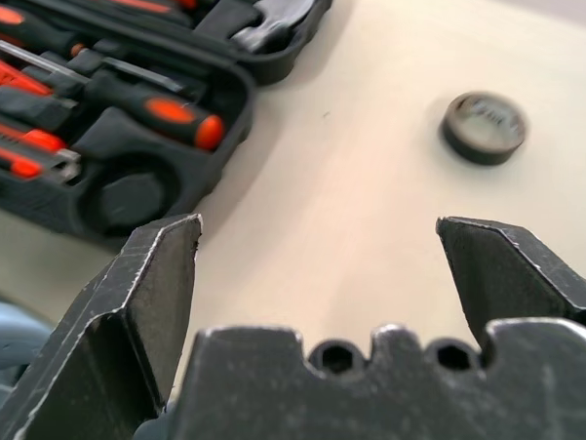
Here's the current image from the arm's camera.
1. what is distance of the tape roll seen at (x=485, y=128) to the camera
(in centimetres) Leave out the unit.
26.0
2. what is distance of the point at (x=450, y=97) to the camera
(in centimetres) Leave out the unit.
28.5
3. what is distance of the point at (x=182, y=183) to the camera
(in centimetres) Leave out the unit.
21.8
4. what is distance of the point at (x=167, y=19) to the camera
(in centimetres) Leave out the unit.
27.3
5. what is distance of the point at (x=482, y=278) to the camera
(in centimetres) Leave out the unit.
8.3
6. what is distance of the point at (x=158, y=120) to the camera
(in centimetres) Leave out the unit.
23.5
